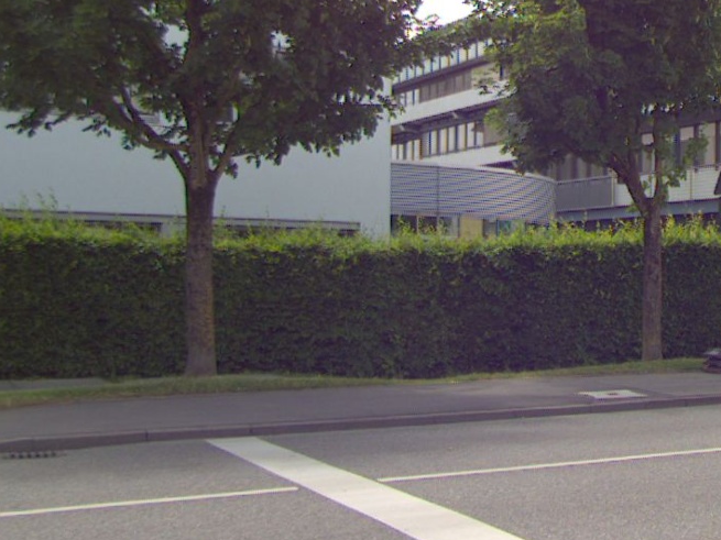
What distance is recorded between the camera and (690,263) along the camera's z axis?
63.8 feet

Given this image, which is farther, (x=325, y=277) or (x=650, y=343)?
(x=325, y=277)

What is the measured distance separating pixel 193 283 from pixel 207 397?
3.65 meters

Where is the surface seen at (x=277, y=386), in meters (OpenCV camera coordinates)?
(-0.89, 1.25, 12.48)

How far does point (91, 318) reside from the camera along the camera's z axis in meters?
17.6

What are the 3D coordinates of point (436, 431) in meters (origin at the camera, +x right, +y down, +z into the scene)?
(0.66, 1.34, 9.34)

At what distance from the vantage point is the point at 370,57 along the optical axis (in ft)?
49.7

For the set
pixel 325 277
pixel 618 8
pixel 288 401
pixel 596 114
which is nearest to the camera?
pixel 288 401

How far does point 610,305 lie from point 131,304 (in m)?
8.16

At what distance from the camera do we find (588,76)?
17.2m

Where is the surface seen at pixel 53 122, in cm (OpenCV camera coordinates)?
(-637, -301, 2423)

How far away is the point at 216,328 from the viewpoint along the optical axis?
1827 cm

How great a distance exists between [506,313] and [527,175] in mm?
12858

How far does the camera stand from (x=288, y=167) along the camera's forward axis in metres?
26.3

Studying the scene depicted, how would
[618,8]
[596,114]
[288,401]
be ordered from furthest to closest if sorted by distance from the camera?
[596,114] > [618,8] > [288,401]

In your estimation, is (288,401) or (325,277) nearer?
(288,401)

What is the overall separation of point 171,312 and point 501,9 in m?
7.02

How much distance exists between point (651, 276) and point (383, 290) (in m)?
4.57

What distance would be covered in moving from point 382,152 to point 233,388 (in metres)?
15.5

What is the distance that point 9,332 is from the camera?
17022mm

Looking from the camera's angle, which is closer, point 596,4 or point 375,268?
point 596,4

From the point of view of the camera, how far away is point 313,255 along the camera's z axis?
60.8ft

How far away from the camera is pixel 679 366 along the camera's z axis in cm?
1421
